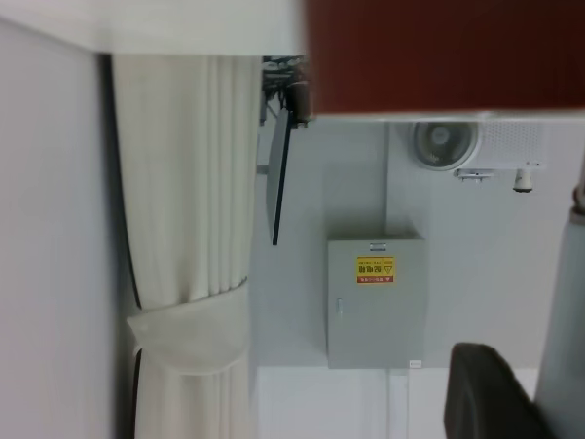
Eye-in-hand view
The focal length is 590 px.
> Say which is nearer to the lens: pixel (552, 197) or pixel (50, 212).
Pixel (50, 212).
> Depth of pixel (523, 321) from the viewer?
3.03 m.
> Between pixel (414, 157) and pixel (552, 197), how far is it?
0.68 m.
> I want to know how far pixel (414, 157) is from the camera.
2.91 m.
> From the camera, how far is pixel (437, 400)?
3.15 m.
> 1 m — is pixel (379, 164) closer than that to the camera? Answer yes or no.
No.
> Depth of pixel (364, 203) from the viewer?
2.97 m.
